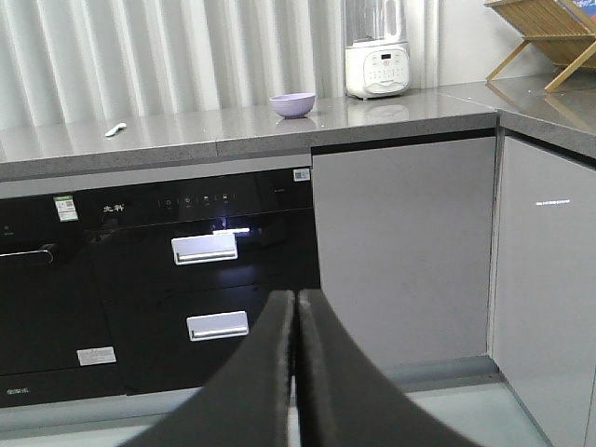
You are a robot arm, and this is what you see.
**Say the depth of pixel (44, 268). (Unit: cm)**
Roughly 117.5 cm.

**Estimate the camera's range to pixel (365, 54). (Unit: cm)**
I'd estimate 148.8 cm.

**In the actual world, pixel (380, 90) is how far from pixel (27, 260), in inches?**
Straight line: 44.6 in.

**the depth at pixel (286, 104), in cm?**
About 129.3 cm from the camera.

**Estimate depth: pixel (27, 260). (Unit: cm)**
About 116.2 cm from the camera.

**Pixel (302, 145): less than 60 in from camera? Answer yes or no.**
Yes

